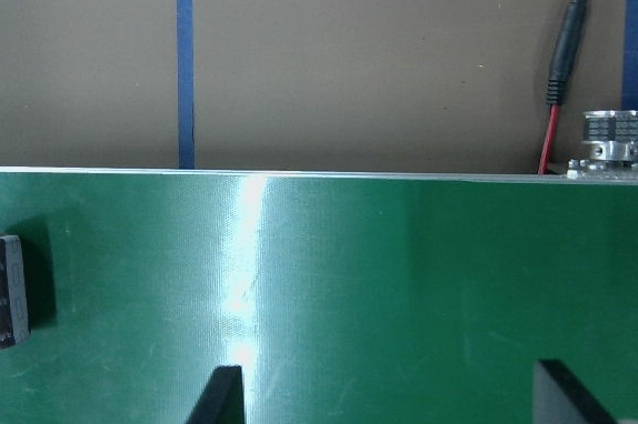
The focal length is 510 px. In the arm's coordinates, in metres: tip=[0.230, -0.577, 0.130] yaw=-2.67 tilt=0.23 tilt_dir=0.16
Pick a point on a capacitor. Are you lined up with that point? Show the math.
Capacitor: at (7, 286)
Spot straight below the gripper: (408, 317)
Offset right in the picture ≈ -0.190 m
Offset up in the picture ≈ 0.012 m
Picture right, in the arm's axes = (cos(yaw), sin(yaw)) = (cos(-2.67), sin(-2.67)) = (-0.891, -0.454)
Picture up, in the arm's axes = (-sin(yaw), cos(yaw)) = (0.454, -0.891)
Move = offset right × picture right + offset up × picture up = -0.190 × (-0.891, -0.454) + 0.012 × (0.454, -0.891) = (0.175, 0.076) m
New position = tip + move = (0.230, -0.577) + (0.175, 0.076) = (0.405, -0.501) m
Distance to move = √(0.175² + 0.076²) = 0.191 m
Lined up (within 0.02 m)? 0.191 ≥ 0.02, so no
